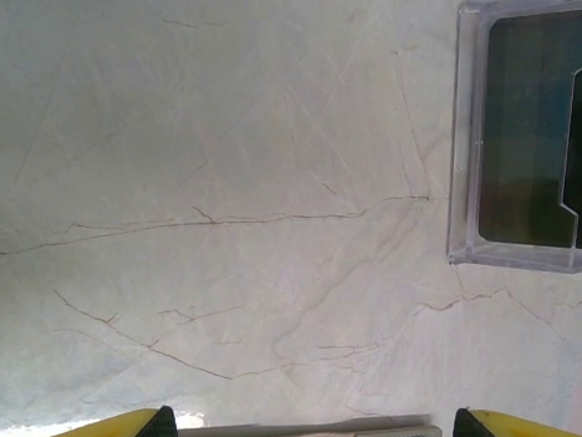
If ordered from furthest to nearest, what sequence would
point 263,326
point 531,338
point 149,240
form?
point 531,338 > point 263,326 > point 149,240

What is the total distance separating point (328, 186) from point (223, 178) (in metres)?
0.04

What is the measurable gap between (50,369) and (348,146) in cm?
11.3

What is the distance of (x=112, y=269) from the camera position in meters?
0.13

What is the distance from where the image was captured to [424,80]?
0.19 meters

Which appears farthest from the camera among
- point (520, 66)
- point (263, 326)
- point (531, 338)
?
point (531, 338)

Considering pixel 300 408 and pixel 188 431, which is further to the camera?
pixel 300 408

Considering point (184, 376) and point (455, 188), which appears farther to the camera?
point (455, 188)

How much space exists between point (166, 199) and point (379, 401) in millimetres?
125

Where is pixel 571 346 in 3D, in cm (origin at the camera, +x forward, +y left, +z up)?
(30.2, -18.2, -8.3)

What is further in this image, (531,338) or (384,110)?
(531,338)

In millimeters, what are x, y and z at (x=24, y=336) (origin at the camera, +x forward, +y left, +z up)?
(119, 65, -29)

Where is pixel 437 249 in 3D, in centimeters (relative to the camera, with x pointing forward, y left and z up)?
(20.7, -6.3, -1.3)

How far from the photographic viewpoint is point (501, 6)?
20.2 cm

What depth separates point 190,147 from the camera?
0.453ft

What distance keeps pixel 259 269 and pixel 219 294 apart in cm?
1.5

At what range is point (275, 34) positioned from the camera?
0.490ft

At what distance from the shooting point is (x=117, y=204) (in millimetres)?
128

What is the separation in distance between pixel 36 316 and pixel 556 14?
0.645 feet

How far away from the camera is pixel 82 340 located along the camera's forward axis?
127mm

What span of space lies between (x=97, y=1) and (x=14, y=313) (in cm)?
7.7

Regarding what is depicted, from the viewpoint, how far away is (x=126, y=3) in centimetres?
12.4

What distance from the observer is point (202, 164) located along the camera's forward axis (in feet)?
0.46
